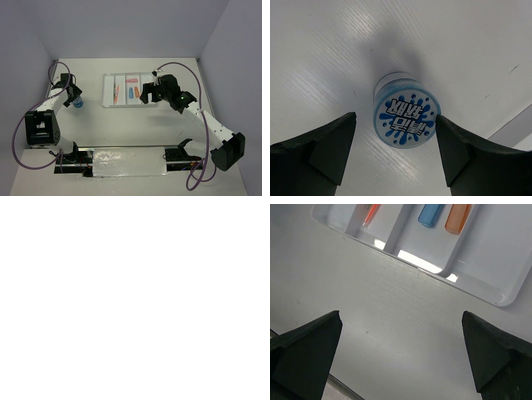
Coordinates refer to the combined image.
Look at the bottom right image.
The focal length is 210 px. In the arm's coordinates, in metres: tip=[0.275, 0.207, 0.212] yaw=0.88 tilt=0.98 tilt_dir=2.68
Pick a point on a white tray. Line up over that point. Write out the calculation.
White tray: at (512, 231)
Going straight down, the gripper lands at: (445, 309)
Offset right in the picture ≈ 0.099 m
Offset up in the picture ≈ 0.114 m
Picture right, in the arm's axes = (cos(yaw), sin(yaw)) = (cos(0.88), sin(0.88)) = (0.637, 0.771)
Picture up, in the arm's axes = (-sin(yaw), cos(yaw)) = (-0.771, 0.637)
Move = offset right * picture right + offset up * picture up = 0.099 * (0.637, 0.771) + 0.114 * (-0.771, 0.637) = (-0.025, 0.149) m
Target = tip + move = (0.275, 0.207) + (-0.025, 0.149) = (0.250, 0.356) m
Length of the move = sqrt((-0.025)^2 + 0.149^2) = 0.151 m
Already lined up (within 0.02 m)? 0.151 >= 0.02, so no
